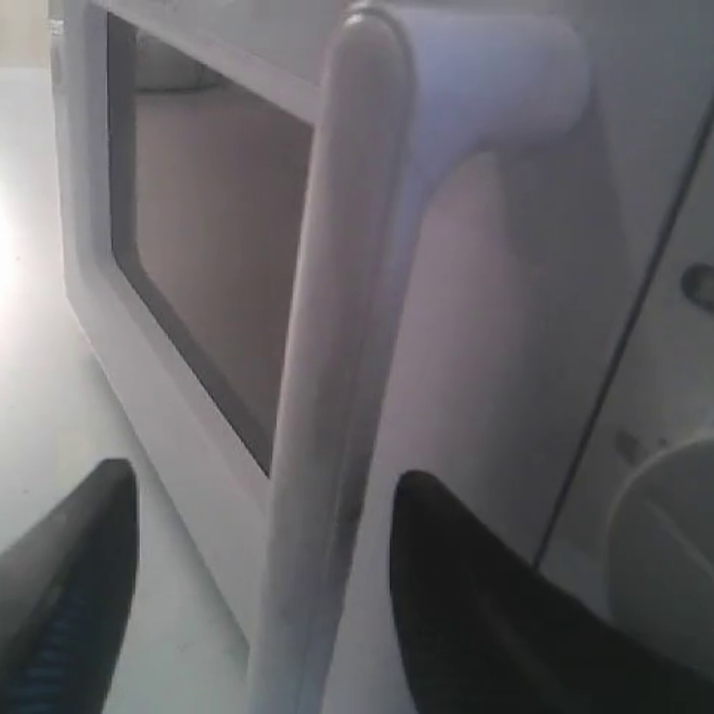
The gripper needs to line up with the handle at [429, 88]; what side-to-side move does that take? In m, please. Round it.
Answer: right 0.02 meters
